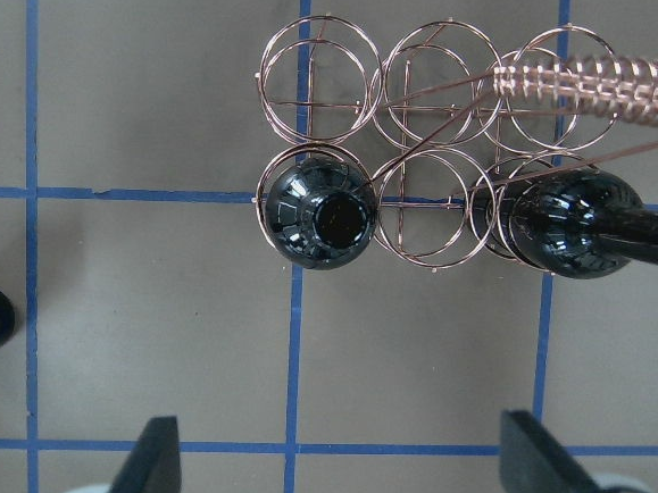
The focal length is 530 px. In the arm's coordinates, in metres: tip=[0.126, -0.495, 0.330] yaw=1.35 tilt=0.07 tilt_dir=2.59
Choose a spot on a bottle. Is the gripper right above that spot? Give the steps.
Bottle: at (321, 208)
Where the gripper would land: (303, 281)
Offset right in the image ≈ 0.001 m
Offset up in the image ≈ 0.067 m
Image right, in the arm's axes = (cos(yaw), sin(yaw)) = (cos(1.35), sin(1.35)) = (0.219, 0.976)
Image up, in the arm's axes = (-sin(yaw), cos(yaw)) = (-0.976, 0.219)
Move = offset right · image right + offset up · image up = 0.001 · (0.219, 0.976) + 0.067 · (-0.976, 0.219) = (-0.065, 0.016) m
Goal = tip + move = (0.126, -0.495) + (-0.065, 0.016) = (0.061, -0.479) m
Length of the move = √((-0.065)² + 0.016²) = 0.067 m
Lined up (within 0.02 m)? 0.067 ≥ 0.02, so no
